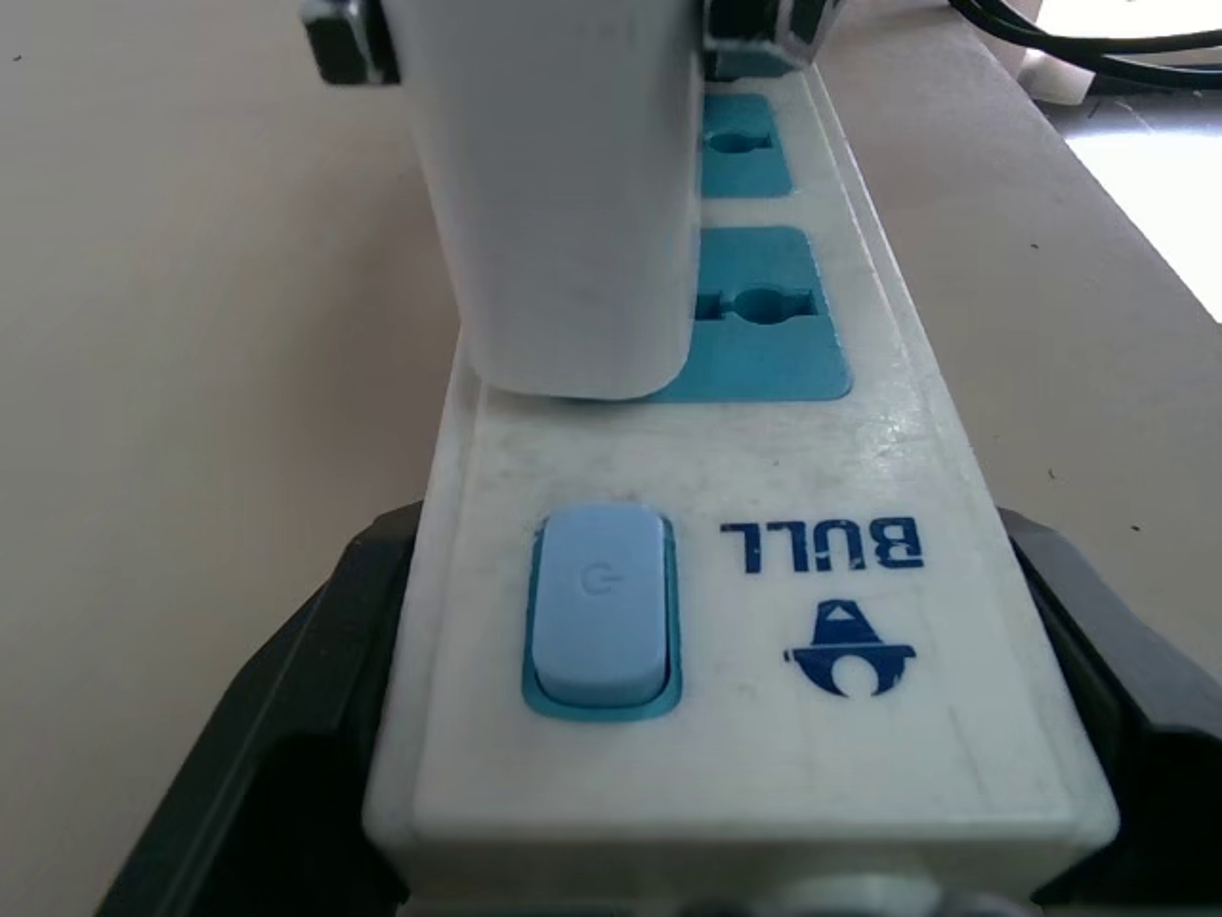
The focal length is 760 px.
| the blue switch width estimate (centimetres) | 1.2 |
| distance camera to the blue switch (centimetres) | 6.2 |
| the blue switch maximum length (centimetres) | 1.8 |
